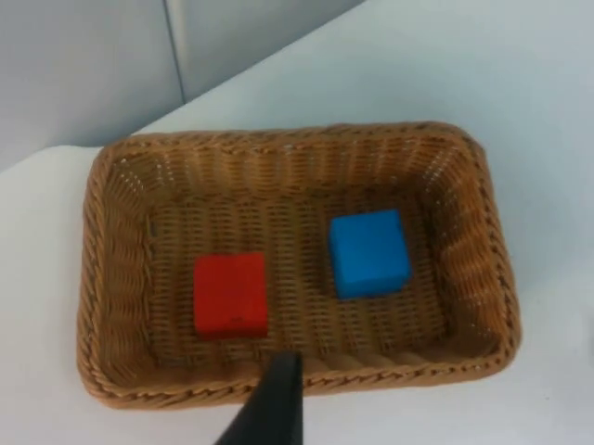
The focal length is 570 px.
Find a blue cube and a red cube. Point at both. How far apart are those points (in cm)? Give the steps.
Blue cube: at (368, 246), depth: about 40.4 cm
Red cube: at (229, 282), depth: about 38.9 cm
Gap across the image: about 10.0 cm
Depth gap = 40.4 - 38.9 = 1.5 cm
Total distance = sqrt(gap across the image^2 + depth gap^2) = sqrt(10.0^2 + 1.5^2) = 10.1 cm
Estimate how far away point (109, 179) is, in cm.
41.5
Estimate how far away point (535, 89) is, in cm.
54.1
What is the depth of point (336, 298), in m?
0.445
